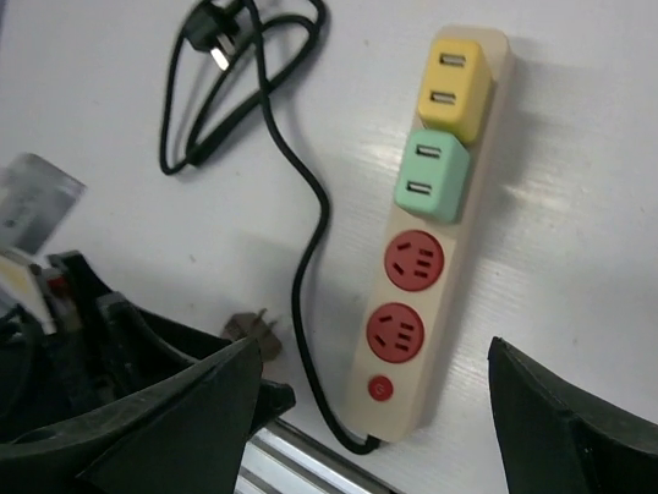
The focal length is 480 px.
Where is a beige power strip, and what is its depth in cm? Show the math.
Location: (388, 390)
Edges: (389, 222), (467, 242)
Apparent span = √((467 − 389)² + (242 − 222)²) = 81 px
Actual span ≈ 4.9 cm
Depth = focal length × actual span ÷ apparent span = 480 × 4.9 ÷ 81 = 29.0 cm
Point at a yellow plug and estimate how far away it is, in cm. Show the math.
Location: (456, 80)
Edges: (446, 131), (466, 41)
Apparent span = √((466 − 446)² + (131 − 41)²) = 92 px
Actual span ≈ 4.2 cm
Depth = focal length × actual span ÷ apparent span = 480 × 4.2 ÷ 92 = 21.9 cm
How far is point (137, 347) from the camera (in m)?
0.212
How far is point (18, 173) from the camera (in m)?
0.195
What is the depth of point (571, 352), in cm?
27.5
